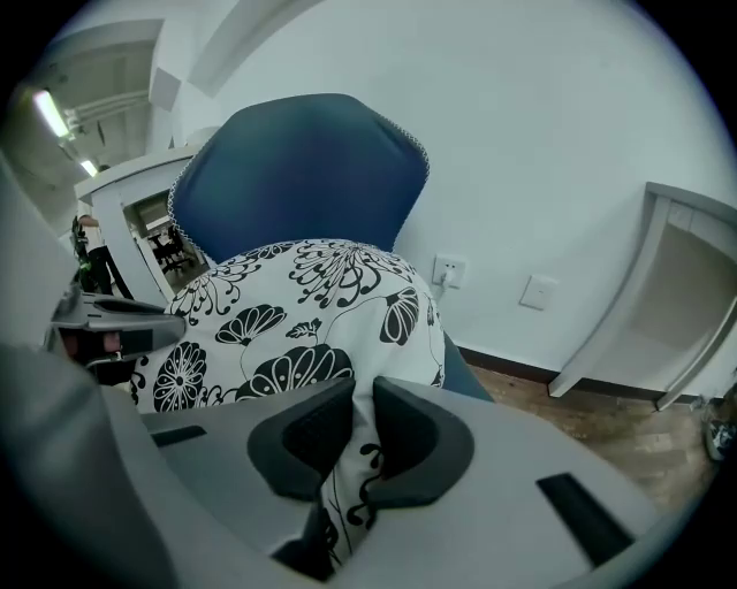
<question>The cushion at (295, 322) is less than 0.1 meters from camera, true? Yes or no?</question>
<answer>no</answer>
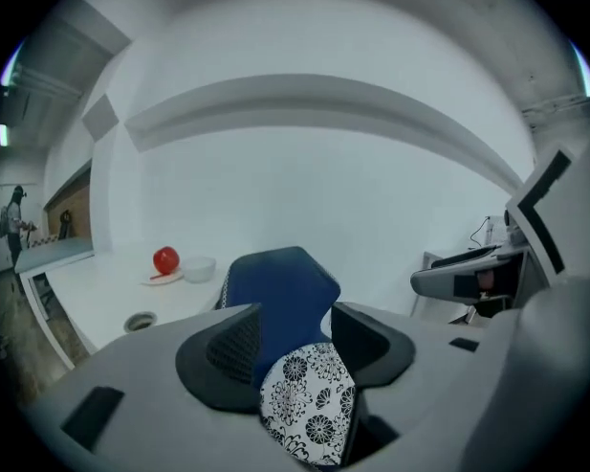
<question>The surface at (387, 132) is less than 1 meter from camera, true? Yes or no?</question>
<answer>yes</answer>
